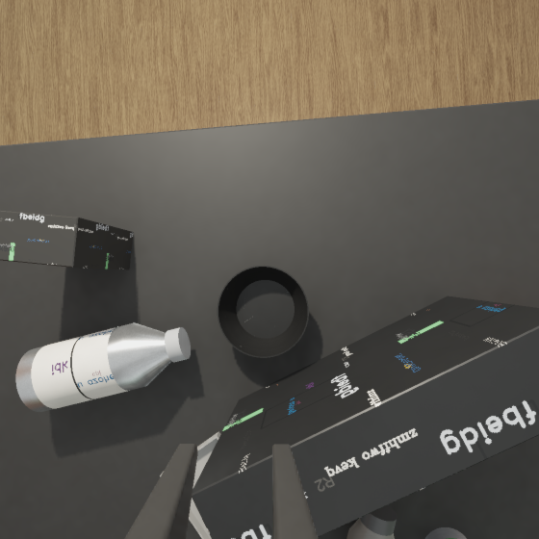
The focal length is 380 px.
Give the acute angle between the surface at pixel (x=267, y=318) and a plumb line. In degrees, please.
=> 90
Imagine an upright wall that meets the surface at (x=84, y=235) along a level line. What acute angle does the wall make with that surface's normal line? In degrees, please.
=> 90
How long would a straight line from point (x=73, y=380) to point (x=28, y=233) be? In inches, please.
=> 5.2
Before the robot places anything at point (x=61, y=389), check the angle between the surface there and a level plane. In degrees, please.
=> 20
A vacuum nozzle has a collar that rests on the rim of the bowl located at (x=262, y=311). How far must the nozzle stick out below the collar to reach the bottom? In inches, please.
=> 1.0
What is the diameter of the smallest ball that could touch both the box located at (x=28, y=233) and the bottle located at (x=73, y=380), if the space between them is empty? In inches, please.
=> 2.1
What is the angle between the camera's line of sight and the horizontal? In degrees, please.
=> 85
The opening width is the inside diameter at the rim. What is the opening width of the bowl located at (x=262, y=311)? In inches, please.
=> 3.2
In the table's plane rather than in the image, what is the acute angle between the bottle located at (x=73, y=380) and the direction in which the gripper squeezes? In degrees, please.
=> 15
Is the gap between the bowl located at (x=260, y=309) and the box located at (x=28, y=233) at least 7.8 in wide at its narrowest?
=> No.
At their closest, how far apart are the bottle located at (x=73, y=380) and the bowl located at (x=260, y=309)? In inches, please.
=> 1.4
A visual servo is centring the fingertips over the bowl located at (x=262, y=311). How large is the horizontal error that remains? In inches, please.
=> 1.1
